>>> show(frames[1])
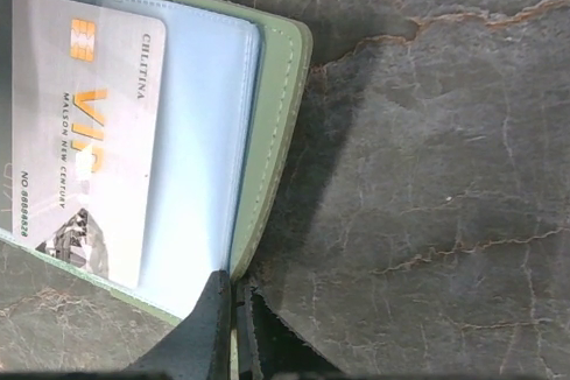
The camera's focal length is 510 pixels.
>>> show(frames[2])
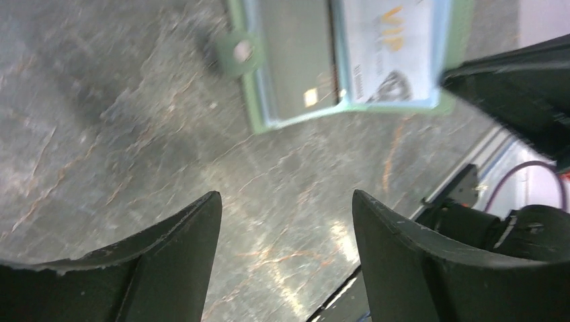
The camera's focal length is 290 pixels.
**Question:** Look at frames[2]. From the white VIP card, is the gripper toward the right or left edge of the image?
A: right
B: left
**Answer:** B

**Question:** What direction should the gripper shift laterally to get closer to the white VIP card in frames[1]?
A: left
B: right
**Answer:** A

